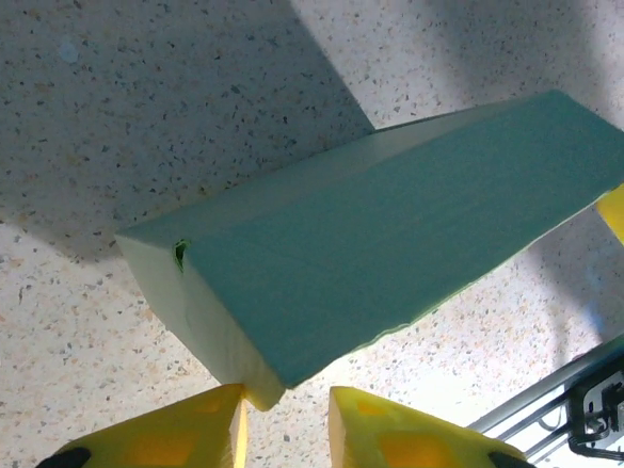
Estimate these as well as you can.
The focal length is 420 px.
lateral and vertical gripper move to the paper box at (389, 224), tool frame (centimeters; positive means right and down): [2, -3]
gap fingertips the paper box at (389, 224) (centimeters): 5
